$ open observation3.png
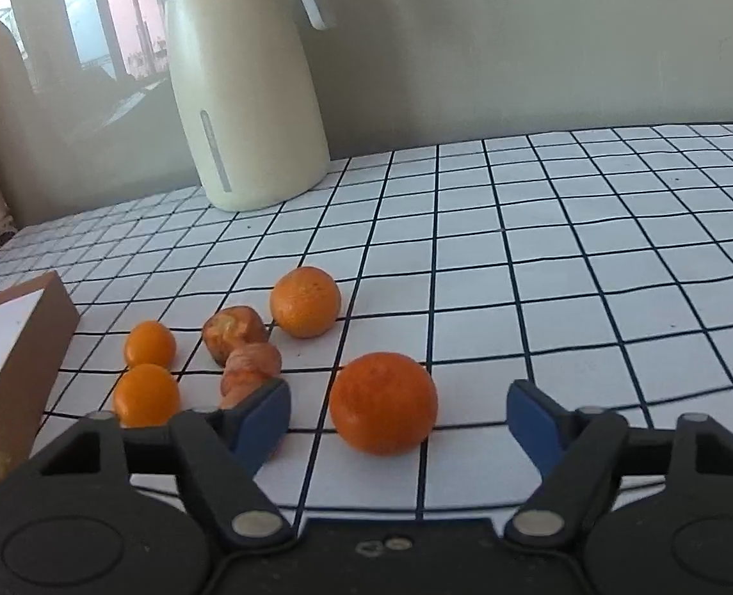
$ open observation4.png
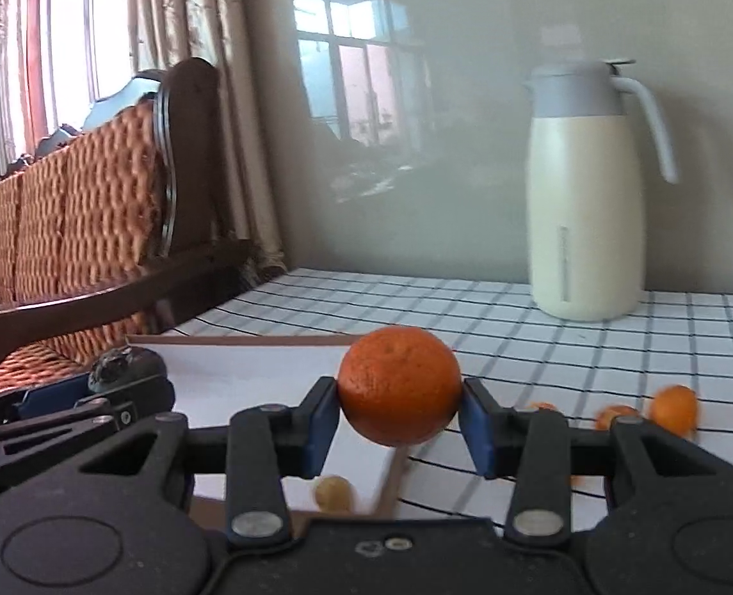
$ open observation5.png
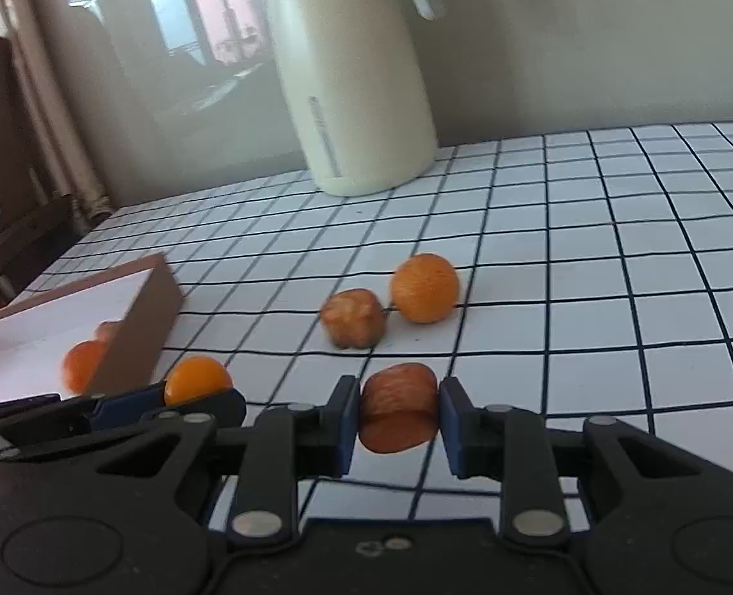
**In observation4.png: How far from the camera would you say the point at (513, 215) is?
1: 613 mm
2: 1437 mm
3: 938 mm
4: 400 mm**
1

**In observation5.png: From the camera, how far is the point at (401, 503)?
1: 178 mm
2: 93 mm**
1

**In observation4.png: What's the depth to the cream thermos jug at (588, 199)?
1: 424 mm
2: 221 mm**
1

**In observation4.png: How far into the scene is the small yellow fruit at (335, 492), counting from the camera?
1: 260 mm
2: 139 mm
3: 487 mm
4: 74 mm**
1

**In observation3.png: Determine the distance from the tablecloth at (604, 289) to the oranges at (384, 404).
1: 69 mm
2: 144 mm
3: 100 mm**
2

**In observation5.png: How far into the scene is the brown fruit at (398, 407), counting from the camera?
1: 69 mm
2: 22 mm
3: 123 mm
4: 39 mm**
3

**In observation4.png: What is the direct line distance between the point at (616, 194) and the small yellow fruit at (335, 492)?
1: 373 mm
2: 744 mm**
1

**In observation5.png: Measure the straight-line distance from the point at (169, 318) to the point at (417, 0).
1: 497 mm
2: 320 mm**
2

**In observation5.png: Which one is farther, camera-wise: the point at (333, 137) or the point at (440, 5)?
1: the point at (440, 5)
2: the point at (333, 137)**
2

